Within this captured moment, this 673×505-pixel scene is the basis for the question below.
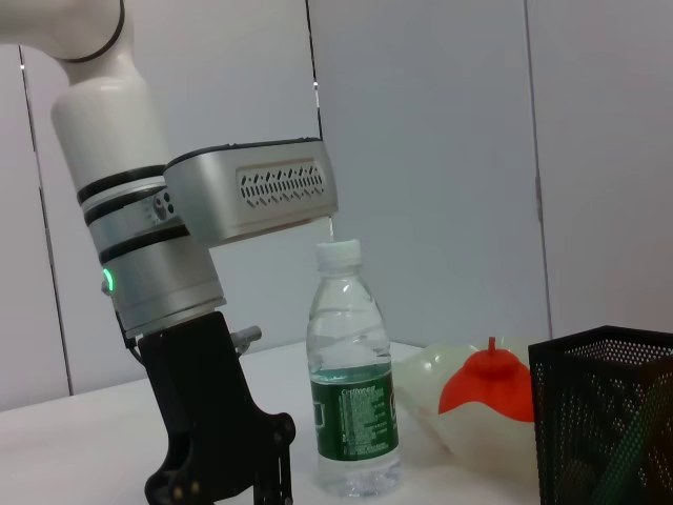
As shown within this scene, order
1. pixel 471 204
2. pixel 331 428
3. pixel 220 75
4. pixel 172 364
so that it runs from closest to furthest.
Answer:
pixel 172 364, pixel 331 428, pixel 471 204, pixel 220 75

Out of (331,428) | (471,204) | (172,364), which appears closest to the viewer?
(172,364)

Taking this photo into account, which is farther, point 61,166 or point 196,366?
point 61,166

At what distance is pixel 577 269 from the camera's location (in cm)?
62.8

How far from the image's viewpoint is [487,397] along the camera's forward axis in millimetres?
486

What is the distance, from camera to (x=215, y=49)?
87.2cm

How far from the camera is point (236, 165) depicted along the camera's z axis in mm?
288

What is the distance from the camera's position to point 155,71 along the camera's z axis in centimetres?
83.4

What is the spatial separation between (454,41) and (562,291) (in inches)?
11.71

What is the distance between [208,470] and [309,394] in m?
0.391

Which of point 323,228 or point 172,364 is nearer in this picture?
point 172,364

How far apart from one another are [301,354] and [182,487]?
593mm

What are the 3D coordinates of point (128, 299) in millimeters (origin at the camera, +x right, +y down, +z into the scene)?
(-107, 23, 320)

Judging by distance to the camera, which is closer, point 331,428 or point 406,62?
point 331,428

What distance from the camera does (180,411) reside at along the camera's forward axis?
313 mm

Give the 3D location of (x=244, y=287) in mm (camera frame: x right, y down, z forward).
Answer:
(-144, 49, 920)

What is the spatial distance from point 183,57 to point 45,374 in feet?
1.447

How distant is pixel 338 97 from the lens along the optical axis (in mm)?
912

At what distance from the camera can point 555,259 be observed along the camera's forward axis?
64.8 cm

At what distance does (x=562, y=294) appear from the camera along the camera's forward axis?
649mm

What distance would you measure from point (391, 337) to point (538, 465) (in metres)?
0.531

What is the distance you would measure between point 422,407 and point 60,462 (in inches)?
13.07

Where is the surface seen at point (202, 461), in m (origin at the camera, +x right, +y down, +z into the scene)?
(-0.069, 0.101, 0.312)
